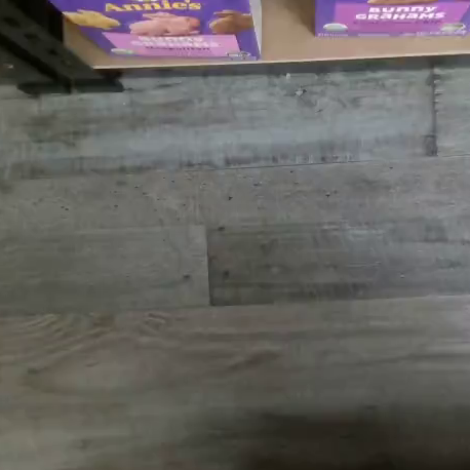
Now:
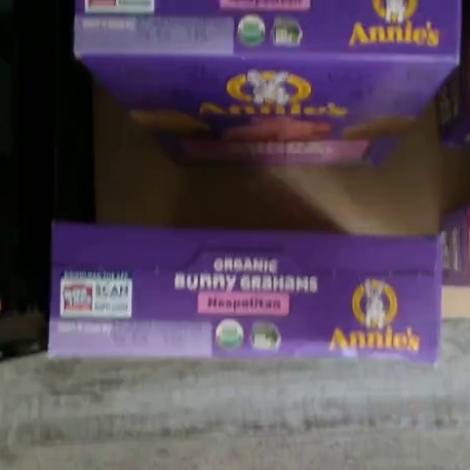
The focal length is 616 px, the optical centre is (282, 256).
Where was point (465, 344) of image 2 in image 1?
[345, 100]
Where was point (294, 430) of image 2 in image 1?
[216, 166]
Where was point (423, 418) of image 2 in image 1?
[312, 156]
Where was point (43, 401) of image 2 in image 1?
[30, 147]
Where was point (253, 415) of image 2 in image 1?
[187, 156]
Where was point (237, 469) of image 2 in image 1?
[175, 195]
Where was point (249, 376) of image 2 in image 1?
[184, 127]
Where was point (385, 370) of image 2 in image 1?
[285, 122]
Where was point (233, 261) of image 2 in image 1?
out of view
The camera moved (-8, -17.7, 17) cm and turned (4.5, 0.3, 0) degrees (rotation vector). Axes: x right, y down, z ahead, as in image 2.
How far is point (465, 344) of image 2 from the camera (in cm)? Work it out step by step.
Same point in image 1: (345, 100)
Lens distortion: small
With the camera's turn undone = (345, 100) rotated by (-4.5, -0.3, 0) degrees = (341, 151)
Shift in y = 151 - 344 = -193 px
Pixels from centre = 151 - 256 = -105 px
Depth = (focal length * move down - pixels from centre * move ahead) / shift = (616 * (-17.7) - (-105) * 17) / (-193) = (-10903.2 - (-1785)) / (-193) = -9118.2 / (-193) = 47.2 cm
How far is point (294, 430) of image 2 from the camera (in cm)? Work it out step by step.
Same point in image 1: (216, 166)
Lens distortion: small
With the camera's turn undone = (216, 166) rotated by (-4.5, -0.3, 0) degrees = (213, 215)
Shift in y = 215 - 430 = -215 px
Pixels from centre = 215 - 256 = -41 px
Depth = (focal length * move down - pixels from centre * move ahead) / shift = (616 * (-17.7) - (-41) * 17) / (-215) = (-10903.2 - (-697)) / (-215) = -10206.2 / (-215) = 47.5 cm
